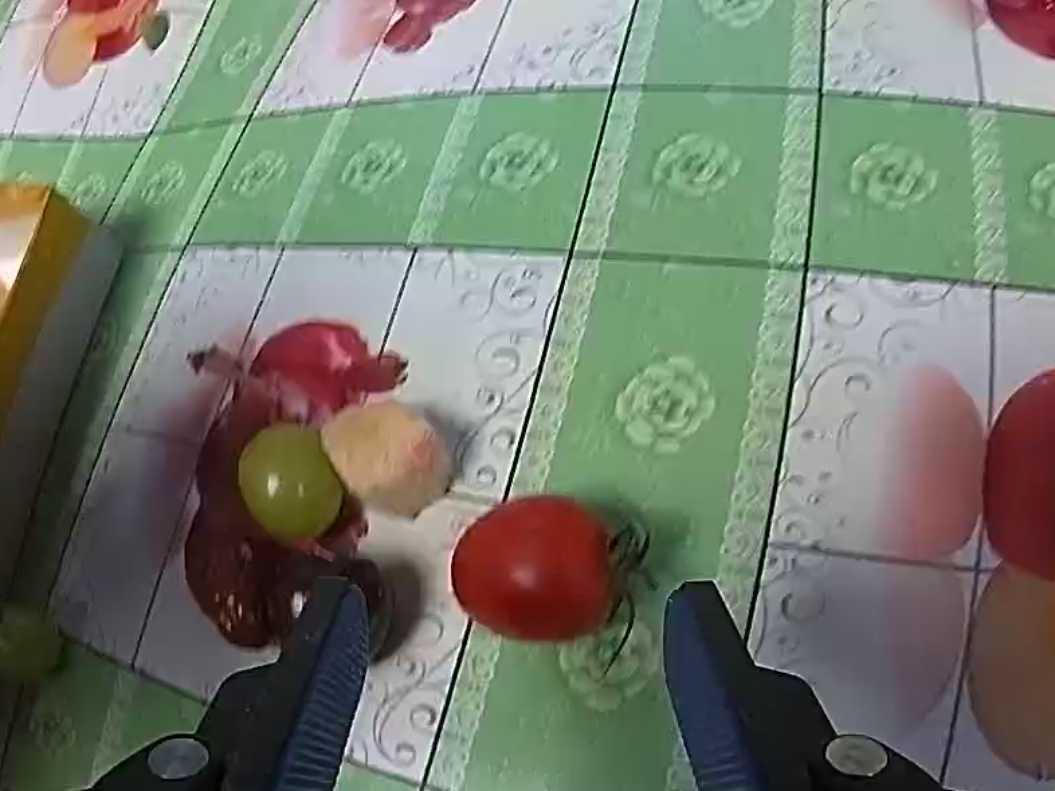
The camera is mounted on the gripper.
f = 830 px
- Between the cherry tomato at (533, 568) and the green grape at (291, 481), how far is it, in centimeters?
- 6.8cm
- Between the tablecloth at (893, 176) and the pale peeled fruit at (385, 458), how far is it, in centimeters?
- 14.4cm
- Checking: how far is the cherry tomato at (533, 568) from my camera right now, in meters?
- 0.151m
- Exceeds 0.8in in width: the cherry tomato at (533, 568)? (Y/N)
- Y
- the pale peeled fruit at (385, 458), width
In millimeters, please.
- 25mm
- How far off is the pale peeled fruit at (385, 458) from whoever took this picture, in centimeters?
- 18.6cm
